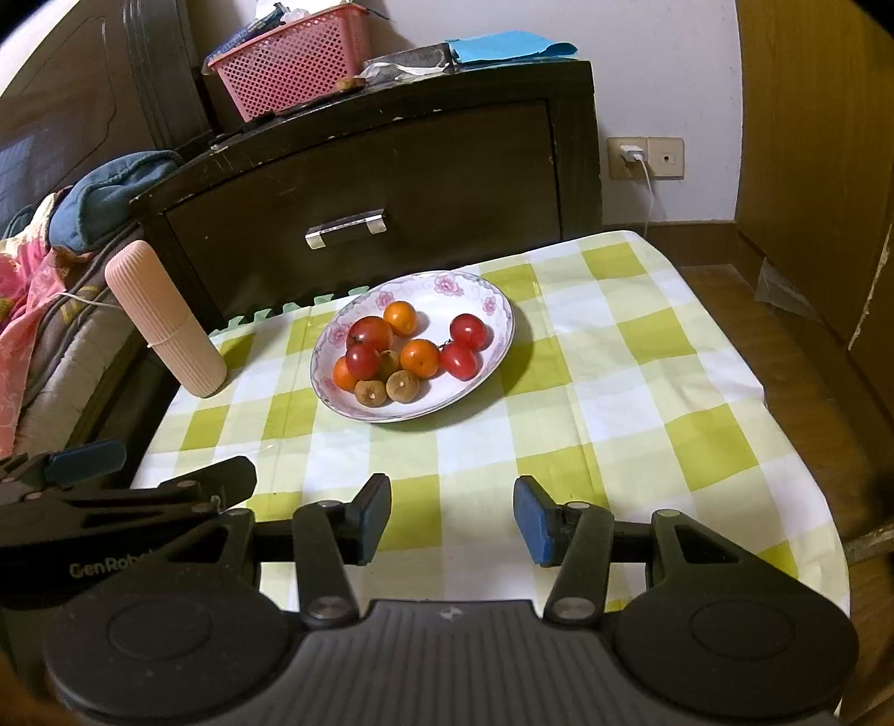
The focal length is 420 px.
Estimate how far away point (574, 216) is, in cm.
40.3
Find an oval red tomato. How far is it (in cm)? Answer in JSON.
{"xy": [361, 359], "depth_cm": 32.8}
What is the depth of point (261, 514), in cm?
30.2
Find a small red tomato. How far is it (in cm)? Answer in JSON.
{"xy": [467, 329], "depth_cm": 34.1}
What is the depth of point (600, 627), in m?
0.054
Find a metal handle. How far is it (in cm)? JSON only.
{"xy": [349, 228], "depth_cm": 40.6}
